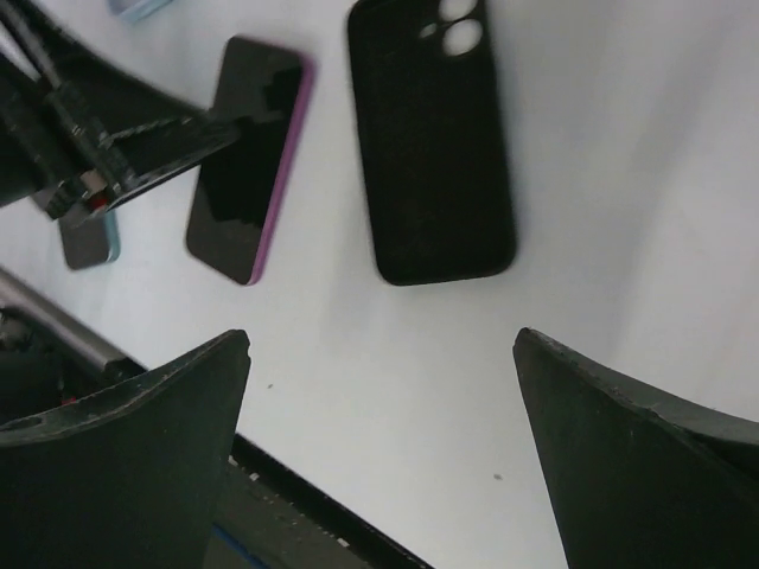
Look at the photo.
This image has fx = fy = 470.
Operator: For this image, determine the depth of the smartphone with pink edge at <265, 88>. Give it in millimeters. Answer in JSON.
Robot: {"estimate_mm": 285}
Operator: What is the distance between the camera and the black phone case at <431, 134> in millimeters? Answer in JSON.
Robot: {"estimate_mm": 239}
